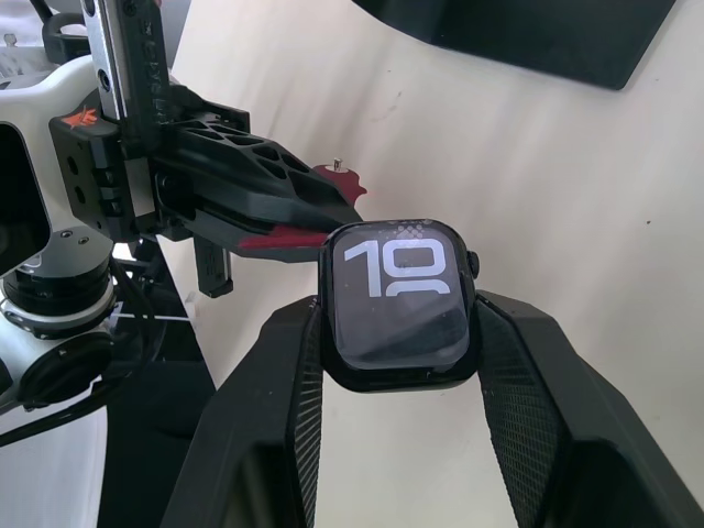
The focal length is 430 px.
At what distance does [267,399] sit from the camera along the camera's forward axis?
0.063 m

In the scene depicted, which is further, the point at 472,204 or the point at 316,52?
the point at 316,52

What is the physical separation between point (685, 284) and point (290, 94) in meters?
0.256

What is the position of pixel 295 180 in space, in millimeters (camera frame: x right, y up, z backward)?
(-16, 23, -128)

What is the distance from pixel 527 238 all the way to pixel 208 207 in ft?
0.344

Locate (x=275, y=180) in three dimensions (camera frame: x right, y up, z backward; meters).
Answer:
(-0.021, 0.022, -0.122)

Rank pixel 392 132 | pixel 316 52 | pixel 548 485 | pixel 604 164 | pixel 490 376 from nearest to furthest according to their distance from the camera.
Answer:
1. pixel 548 485
2. pixel 490 376
3. pixel 604 164
4. pixel 392 132
5. pixel 316 52

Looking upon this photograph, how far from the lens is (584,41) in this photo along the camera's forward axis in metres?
0.137

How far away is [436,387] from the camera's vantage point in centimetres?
9.1

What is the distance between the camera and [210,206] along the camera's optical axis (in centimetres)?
13.6

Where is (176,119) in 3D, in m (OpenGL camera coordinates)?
(-0.057, 0.046, -0.142)

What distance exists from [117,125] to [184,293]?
28.3 centimetres

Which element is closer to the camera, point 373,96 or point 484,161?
point 484,161

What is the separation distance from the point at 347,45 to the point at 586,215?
18.1 centimetres

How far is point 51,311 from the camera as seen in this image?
260 mm

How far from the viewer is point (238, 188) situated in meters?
0.125

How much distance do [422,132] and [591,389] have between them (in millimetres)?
152

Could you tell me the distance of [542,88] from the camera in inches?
5.90

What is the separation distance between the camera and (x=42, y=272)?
0.241m

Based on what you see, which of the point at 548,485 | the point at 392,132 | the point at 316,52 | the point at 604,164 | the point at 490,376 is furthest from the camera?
the point at 316,52

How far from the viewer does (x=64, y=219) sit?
0.151m

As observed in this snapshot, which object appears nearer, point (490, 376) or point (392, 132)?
point (490, 376)
